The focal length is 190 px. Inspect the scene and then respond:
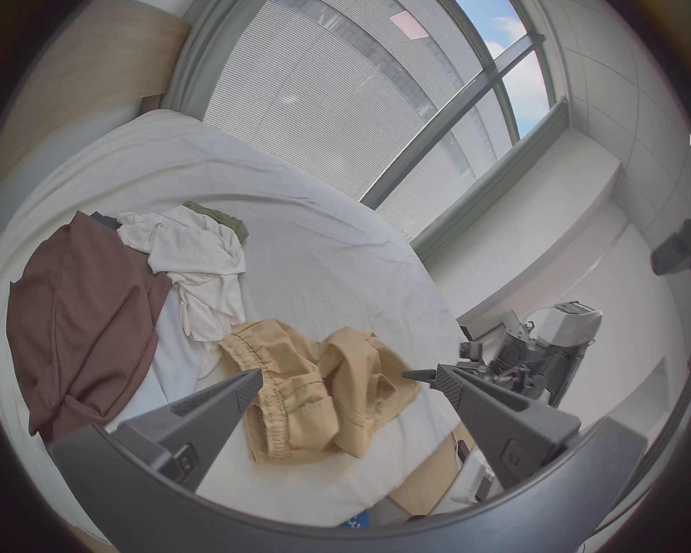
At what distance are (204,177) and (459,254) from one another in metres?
2.218

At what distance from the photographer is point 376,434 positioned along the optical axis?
315mm

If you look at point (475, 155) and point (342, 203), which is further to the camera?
point (475, 155)

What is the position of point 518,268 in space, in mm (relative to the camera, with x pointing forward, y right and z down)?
(1465, 1732, -82)

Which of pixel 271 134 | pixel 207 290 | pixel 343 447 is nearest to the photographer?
pixel 343 447

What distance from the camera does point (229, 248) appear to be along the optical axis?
0.333m

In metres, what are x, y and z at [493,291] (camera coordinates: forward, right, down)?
(1.623, 1.523, 0.151)

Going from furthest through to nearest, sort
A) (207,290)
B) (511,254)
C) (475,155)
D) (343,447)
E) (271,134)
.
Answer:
(511,254) > (475,155) > (271,134) > (207,290) > (343,447)

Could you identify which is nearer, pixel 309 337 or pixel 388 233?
pixel 309 337

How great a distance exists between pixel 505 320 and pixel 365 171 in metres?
2.251

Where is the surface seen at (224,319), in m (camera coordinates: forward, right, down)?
(0.266, -0.199, 0.069)

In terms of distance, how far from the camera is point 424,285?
1.086m

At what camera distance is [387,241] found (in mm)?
1156

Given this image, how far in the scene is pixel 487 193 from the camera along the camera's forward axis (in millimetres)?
1505

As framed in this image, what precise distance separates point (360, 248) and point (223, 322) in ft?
2.078

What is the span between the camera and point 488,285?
1.658m

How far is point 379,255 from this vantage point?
911 millimetres

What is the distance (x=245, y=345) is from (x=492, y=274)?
2179 millimetres

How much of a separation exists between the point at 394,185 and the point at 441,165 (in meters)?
0.479

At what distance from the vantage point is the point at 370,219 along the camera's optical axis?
48.15 inches

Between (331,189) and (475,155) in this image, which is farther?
(475,155)

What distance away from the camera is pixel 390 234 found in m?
1.307

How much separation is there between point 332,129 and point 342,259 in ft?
3.212
